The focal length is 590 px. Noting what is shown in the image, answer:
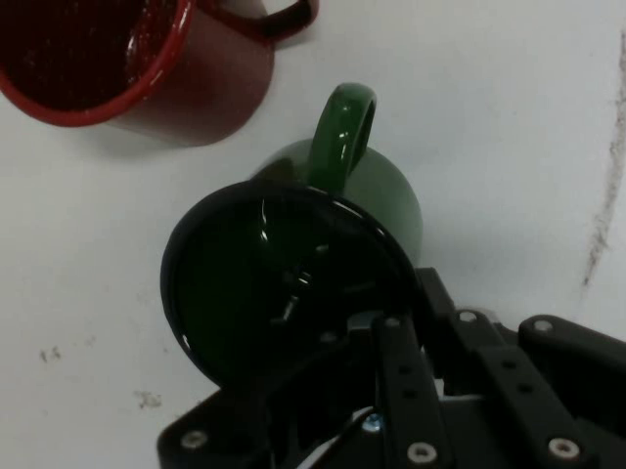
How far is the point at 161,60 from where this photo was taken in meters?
0.205

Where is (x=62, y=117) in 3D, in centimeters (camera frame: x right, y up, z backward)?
(-9.6, 4.5, -22.9)

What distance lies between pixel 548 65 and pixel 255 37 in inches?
5.05

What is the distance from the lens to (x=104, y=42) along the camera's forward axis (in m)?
0.299

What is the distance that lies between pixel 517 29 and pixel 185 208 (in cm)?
18.2

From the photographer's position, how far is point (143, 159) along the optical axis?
32.0 cm

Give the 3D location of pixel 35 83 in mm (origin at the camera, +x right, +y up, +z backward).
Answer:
(-116, 63, -250)

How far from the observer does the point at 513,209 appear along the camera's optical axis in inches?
10.28

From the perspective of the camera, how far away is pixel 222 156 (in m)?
0.305

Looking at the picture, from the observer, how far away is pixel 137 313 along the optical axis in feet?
1.057

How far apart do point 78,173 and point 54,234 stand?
0.038m

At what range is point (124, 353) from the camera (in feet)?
1.066

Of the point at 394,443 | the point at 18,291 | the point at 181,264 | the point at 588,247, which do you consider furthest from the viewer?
the point at 18,291

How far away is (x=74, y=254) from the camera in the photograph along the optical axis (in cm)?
33.4

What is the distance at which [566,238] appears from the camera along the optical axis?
0.255 m

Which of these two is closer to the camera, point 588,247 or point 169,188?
point 588,247

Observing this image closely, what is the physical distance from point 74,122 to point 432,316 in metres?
0.154

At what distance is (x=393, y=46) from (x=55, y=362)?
252 millimetres

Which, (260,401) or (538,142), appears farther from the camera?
(538,142)

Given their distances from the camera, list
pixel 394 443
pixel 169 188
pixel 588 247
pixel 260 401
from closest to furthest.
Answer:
pixel 394 443, pixel 260 401, pixel 588 247, pixel 169 188

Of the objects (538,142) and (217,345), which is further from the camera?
(538,142)

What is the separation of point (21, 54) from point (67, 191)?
0.101m

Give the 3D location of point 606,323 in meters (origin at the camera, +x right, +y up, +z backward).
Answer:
(0.123, -0.038, -0.250)
